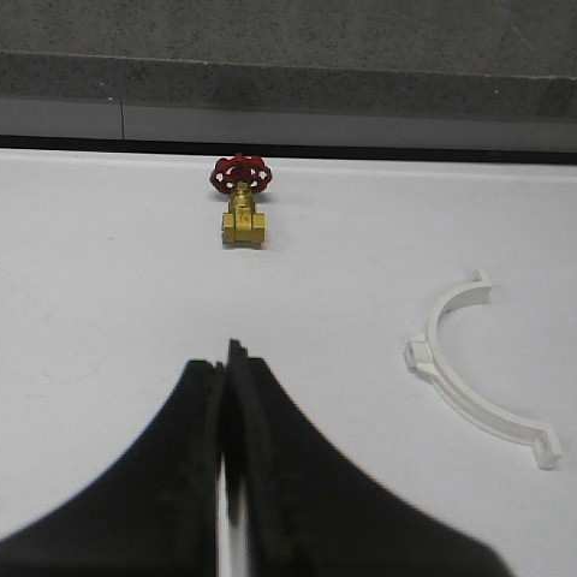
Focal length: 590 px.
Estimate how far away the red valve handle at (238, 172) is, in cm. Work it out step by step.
Real size ≈ 5.0 cm
Endpoints: (211, 173), (270, 171)
Size in pixels = √((270 - 211)² + (173 - 171)²) = 59 px
Depth = focal length · real size / size in pixels = 590 · 5.0 / 59 = 50.0 cm
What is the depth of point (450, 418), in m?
0.382
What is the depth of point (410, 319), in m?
0.438
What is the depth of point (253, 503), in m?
0.075
